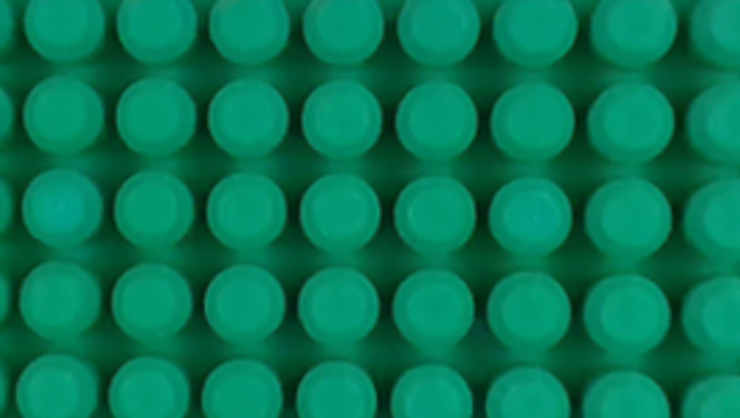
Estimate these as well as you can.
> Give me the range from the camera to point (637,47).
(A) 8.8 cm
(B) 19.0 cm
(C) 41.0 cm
C
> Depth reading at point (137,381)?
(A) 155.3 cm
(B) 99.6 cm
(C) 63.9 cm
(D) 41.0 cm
D
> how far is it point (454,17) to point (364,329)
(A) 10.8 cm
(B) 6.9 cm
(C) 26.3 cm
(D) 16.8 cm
A
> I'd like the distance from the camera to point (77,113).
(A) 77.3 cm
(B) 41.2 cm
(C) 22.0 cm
B
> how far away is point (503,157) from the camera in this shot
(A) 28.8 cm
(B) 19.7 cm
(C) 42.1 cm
C
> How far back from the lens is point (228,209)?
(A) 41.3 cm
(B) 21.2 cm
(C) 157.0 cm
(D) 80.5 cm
A
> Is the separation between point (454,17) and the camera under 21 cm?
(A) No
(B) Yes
A
